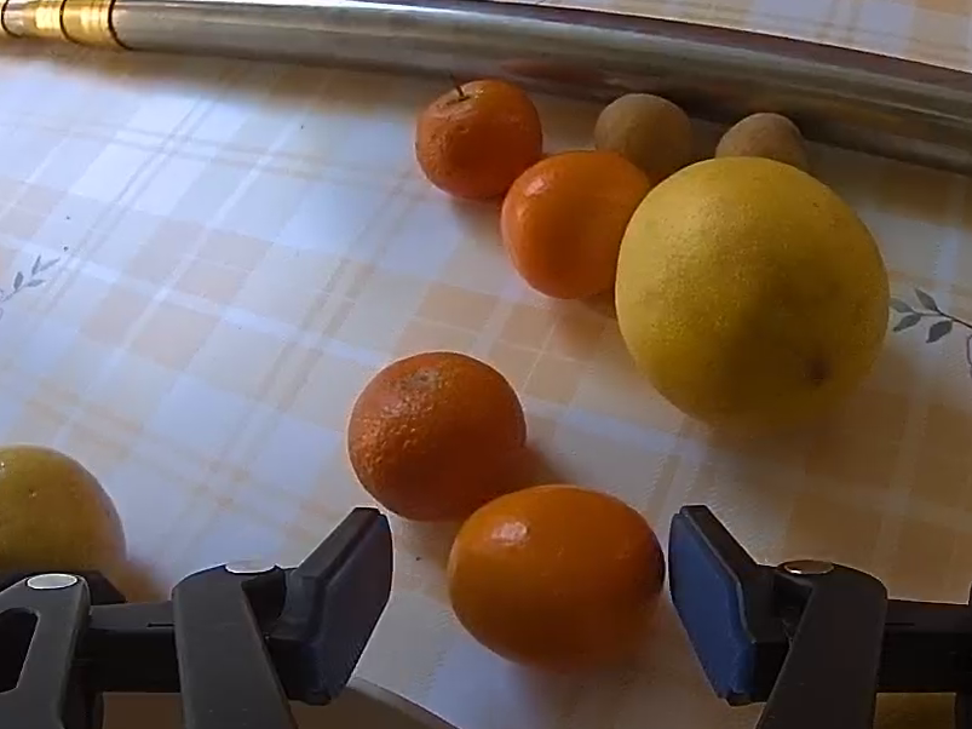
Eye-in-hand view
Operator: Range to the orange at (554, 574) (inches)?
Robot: approximately 6.0 inches
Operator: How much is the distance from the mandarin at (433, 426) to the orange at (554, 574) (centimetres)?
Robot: approximately 4.2 centimetres
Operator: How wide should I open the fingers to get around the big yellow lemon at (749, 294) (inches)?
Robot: approximately 2.1 inches
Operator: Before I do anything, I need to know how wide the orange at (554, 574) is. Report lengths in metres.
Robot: approximately 0.038 metres
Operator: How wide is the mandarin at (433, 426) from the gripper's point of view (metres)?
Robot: approximately 0.037 metres
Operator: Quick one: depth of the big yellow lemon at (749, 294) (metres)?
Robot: approximately 0.159 metres
